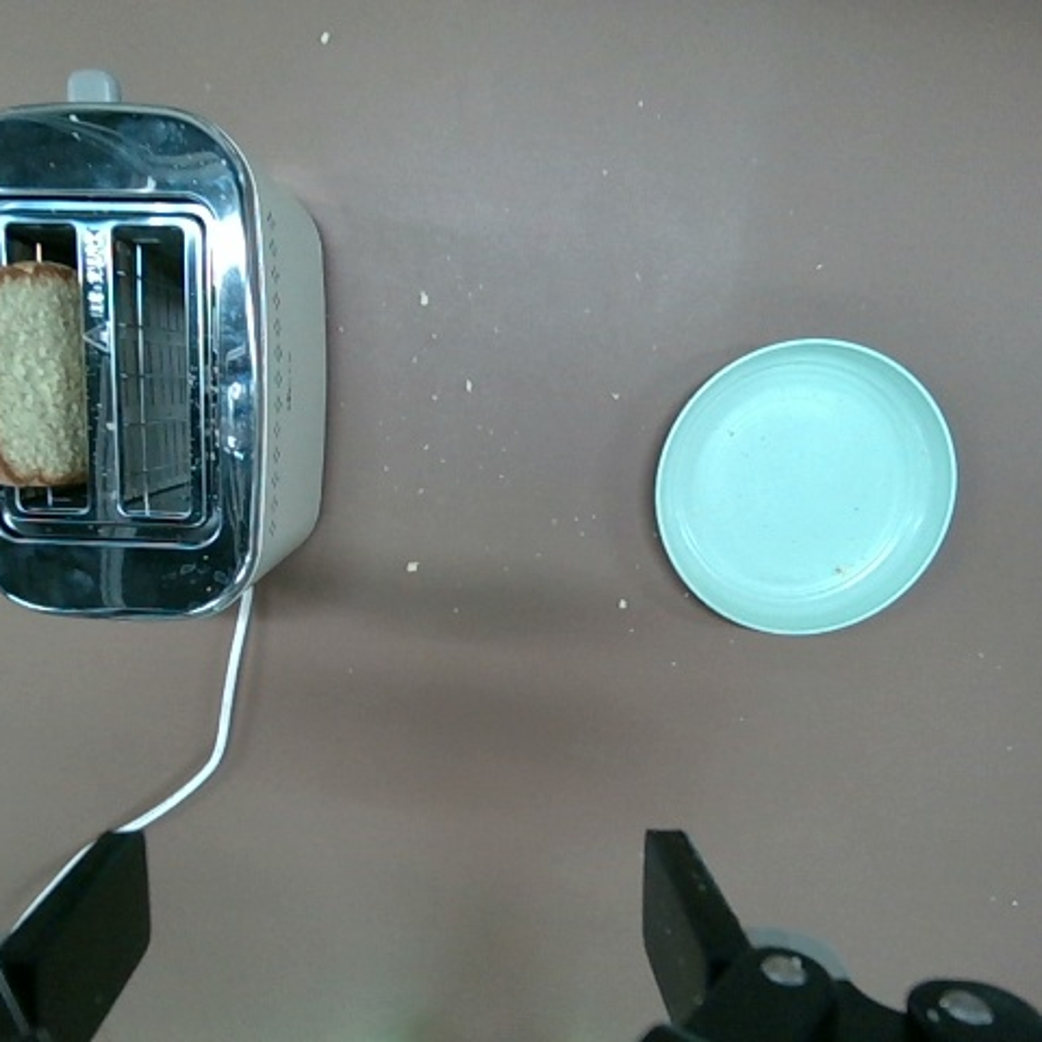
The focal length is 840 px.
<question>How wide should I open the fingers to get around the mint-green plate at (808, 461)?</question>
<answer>7.8 inches</answer>
